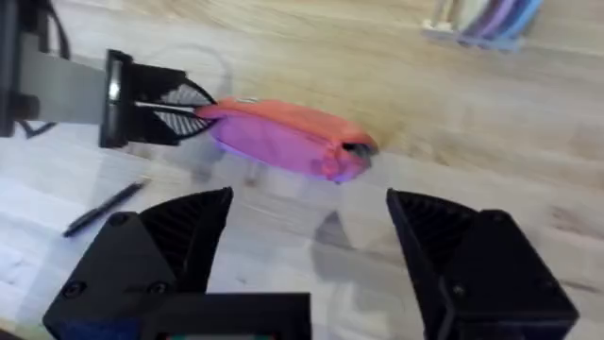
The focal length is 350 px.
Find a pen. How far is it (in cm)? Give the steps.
Location: (104, 208)
Edge pixels: (63, 235), (146, 179)
Size in pixels = √((146 − 63)² + (235 − 179)²) = 100 px
Actual size ≈ 14.3 cm
Depth = focal length × actual size ÷ size in pixels = 350 × 14.3 ÷ 100 = 50.0 cm
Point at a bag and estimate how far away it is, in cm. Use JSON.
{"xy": [282, 137], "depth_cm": 39.5}
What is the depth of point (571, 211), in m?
0.400
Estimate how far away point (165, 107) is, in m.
0.404
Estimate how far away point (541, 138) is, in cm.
42.2
